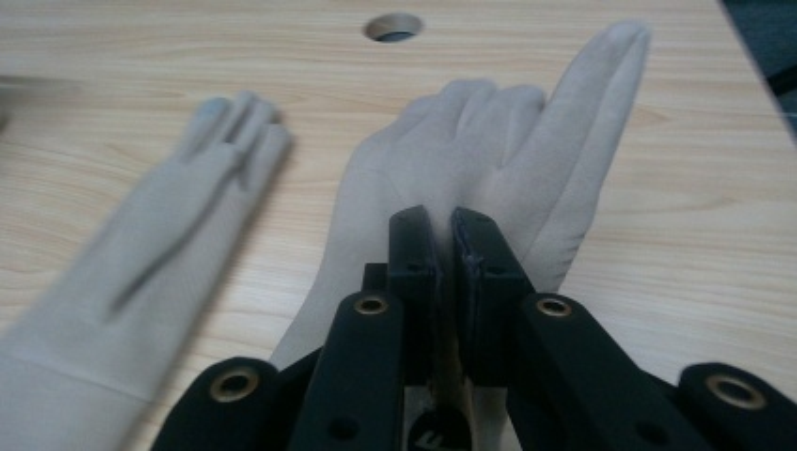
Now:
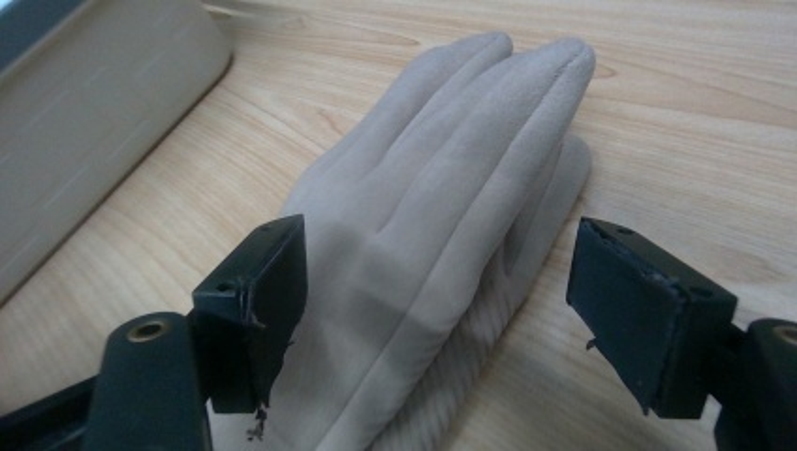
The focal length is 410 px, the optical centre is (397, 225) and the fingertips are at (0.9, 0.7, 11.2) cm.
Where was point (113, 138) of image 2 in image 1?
out of view
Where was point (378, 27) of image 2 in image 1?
[148, 87]
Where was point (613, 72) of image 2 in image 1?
[302, 98]
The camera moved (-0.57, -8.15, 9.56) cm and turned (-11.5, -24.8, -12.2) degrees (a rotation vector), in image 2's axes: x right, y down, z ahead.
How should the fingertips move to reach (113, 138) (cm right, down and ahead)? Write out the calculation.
In image 1: out of view, so can't triangulate
Depth by eye ≈ 22.4 cm
Right of the camera ≈ -15.7 cm
Down from the camera ≈ -4.8 cm
Offset = (right, down, depth) - fingertips = (-15.7, -4.8, 22.4) - (0.9, 0.7, 11.2) = (-16.6, -5.5, 11.2) cm
If I closed now, would that point be between the fingertips? no
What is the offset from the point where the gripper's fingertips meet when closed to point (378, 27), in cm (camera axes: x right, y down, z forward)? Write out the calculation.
In image 1: (148, 87)
Lens distortion: small
Corrected for the turn = (148, 87) rotated by (11.5, 24.8, 12.2) degrees = (378, -17)
Parallax in y = -17 - 27 = -44 px
Pixels from centre = -17 - 225 = -242 px
Depth = (focal length · move down - pixels from centre · move ahead) / parallax = (410 · (-8.15) - (-242) · 9.56) / (-44) = (-3341.5 - (-2313.52)) / (-44) = -1027.98 / (-44) = 23.4 cm
Right of the camera = (x - centre x) · depth / focal length = (378 - 397) · 23.4 / 410 = -1.1 cm
Down from the camera = (y - centre y) · depth / focal length = (27 - 225) · 23.4 / 410 = -11.3 cm
Offset = (right, down, depth) - fingertips = (-1.1, -11.3, 23.4) - (0.9, 0.7, 11.2) = (-2.0, -12.0, 12.2) cm
If I closed now, would that point be between the fingertips? no
